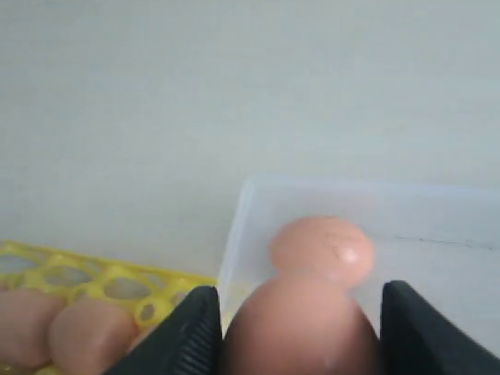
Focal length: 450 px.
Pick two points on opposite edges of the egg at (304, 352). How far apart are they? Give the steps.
Actual span ≈ 3.7 cm
Edges: (222, 352), (379, 352)
Span in the image = 379 − 222 = 157 px
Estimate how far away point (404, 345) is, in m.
0.098
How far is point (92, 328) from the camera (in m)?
0.220
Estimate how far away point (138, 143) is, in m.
0.350
